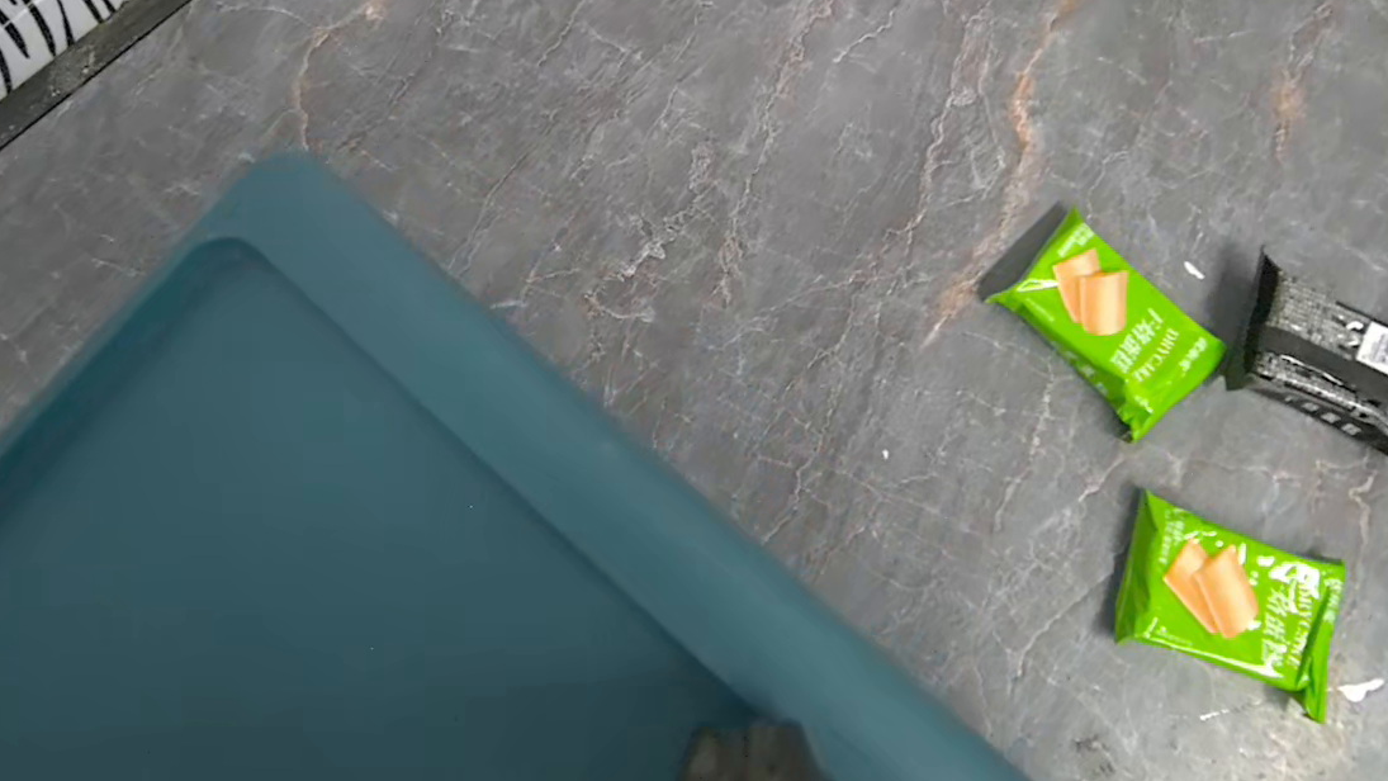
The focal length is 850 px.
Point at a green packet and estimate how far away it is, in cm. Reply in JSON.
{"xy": [1226, 600], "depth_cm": 29.8}
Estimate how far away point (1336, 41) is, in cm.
36.9
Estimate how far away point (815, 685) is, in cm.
9.8
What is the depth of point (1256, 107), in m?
0.36
